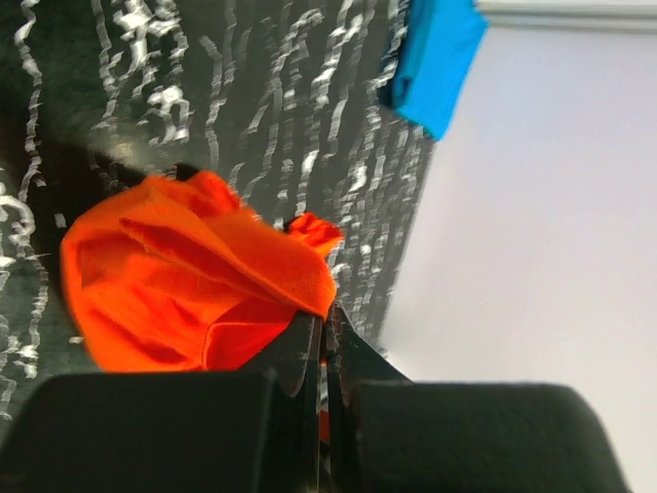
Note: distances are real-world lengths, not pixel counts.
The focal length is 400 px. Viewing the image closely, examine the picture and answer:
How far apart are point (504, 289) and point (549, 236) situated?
0.129 metres

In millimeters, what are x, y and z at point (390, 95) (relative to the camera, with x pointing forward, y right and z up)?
(565, 86, 220)

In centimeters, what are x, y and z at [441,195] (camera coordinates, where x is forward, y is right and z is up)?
(82.6, 23.1, 11.3)

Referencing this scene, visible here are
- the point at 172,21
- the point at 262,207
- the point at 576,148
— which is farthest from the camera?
the point at 576,148

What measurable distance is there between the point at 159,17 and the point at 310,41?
6.59 inches

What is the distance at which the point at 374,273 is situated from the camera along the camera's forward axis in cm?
72.4

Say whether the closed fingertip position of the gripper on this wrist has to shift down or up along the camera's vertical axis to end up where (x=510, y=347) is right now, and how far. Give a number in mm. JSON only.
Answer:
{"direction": "down", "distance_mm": 174}

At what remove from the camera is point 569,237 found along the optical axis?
0.720 metres

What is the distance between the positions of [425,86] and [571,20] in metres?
0.317

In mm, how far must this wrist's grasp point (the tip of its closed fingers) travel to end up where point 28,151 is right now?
212

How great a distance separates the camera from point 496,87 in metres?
0.758

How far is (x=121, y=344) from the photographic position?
10.79 inches

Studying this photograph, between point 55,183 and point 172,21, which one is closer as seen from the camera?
point 55,183

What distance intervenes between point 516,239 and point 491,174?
0.448 ft

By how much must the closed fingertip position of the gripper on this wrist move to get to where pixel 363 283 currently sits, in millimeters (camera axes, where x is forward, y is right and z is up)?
(556, 61, -40)

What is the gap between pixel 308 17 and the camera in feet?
1.264

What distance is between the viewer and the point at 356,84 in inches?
19.22

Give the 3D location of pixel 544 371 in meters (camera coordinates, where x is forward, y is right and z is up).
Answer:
(0.763, 0.413, -0.233)

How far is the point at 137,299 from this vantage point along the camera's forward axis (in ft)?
0.844

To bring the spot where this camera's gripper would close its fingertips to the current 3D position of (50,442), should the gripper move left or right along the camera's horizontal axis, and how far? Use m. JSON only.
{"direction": "left", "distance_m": 0.020}

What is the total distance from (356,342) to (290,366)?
0.069 feet

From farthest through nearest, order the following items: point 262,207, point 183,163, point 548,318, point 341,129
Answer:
1. point 548,318
2. point 341,129
3. point 262,207
4. point 183,163

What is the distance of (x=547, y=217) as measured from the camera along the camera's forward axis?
734 millimetres

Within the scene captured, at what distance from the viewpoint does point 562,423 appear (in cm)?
3.2

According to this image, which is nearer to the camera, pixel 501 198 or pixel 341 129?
pixel 341 129

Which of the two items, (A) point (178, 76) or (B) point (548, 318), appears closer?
(A) point (178, 76)

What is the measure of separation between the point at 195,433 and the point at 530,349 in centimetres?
86.1
